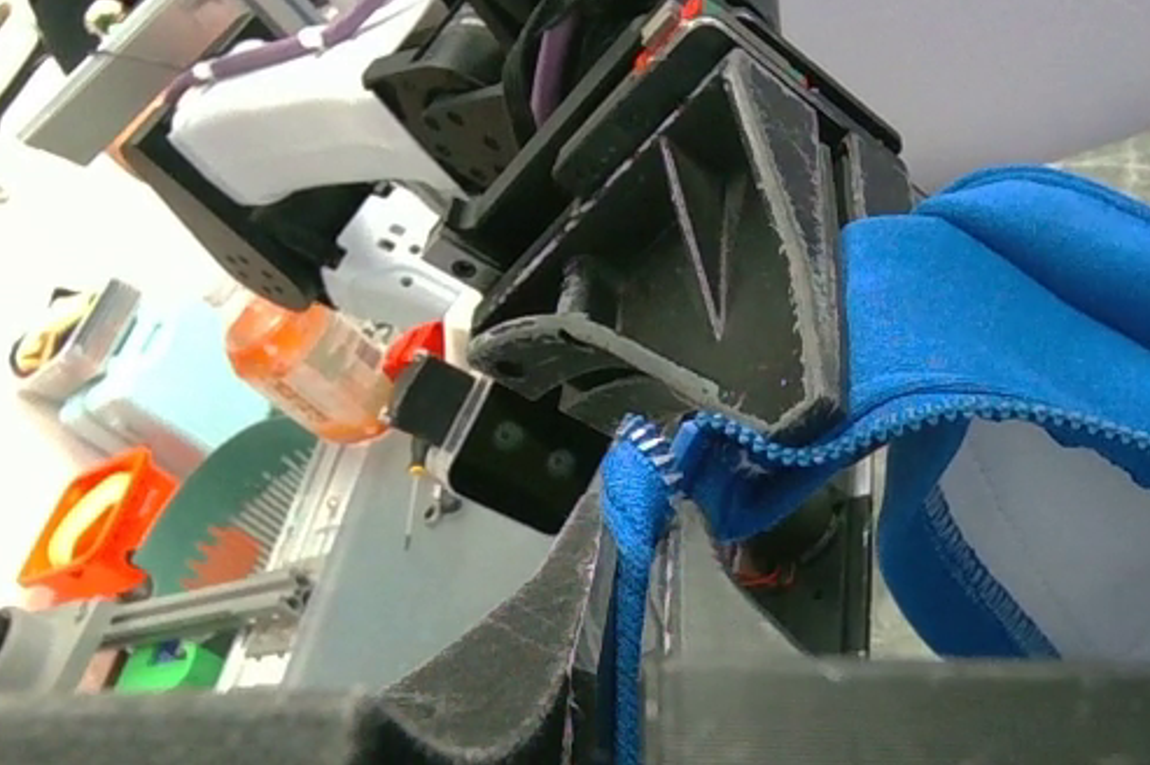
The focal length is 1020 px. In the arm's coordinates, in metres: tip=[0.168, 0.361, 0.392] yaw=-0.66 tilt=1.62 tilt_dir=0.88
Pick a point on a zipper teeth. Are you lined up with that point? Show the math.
Zipper teeth: at (945, 409)
Where the gripper would land if lowered straight down: below the image
Error right in the image ≈ 0.043 m
Error up in the image ≈ 0.010 m
Image right, in the arm's axes = (cos(yaw), sin(yaw)) = (cos(-0.66), sin(-0.66)) = (0.790, -0.613)
Image up, in the arm's axes = (-sin(yaw), cos(yaw)) = (0.613, 0.790)
Move = error right · image right + error up · image up = 0.043 · (0.790, -0.613) + 0.010 · (0.613, 0.790) = (0.040, -0.018) m
Goal = tip + move = (0.168, 0.361) + (0.040, -0.018) = (0.208, 0.343) m
Length of the move = √(0.040² + (-0.018)²) = 0.044 m
Lined up (within 0.02 m)? 0.044 ≥ 0.02, so no
